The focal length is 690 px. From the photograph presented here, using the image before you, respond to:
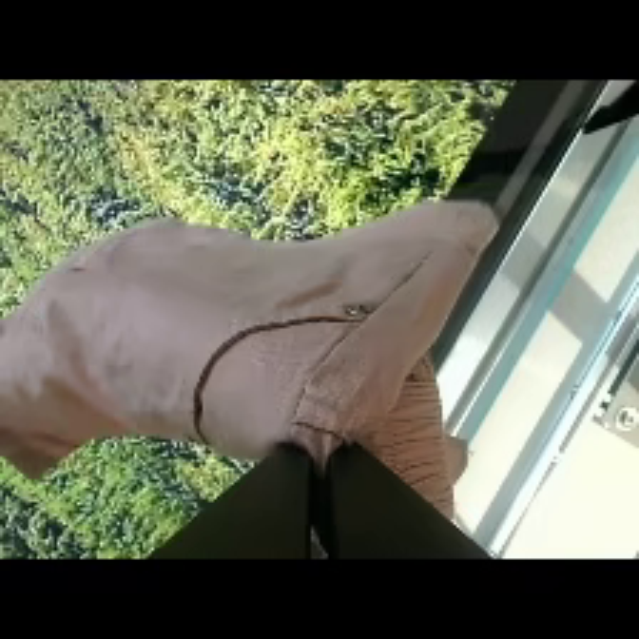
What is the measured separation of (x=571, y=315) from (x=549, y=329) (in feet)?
0.070

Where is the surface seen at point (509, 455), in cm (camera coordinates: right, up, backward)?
(16.7, -9.8, -54.1)

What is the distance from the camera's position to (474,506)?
1.760ft

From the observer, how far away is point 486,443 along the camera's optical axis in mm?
542

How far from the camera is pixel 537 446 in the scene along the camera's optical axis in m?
0.541

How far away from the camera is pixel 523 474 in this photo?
0.538 m

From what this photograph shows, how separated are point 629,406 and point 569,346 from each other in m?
0.065

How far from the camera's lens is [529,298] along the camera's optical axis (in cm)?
55.0

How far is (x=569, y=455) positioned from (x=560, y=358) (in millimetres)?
77

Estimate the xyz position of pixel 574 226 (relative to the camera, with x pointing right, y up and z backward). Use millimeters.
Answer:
(221, 83, -547)

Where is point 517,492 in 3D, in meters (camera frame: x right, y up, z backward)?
(0.172, -0.127, -0.536)

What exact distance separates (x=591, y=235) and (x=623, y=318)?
7.0 centimetres

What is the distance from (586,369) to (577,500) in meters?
0.103

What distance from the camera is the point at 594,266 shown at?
0.547 meters

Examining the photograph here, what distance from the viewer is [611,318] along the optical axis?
54.7cm

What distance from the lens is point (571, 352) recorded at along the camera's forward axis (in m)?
0.546

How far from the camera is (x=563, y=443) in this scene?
1.764 ft
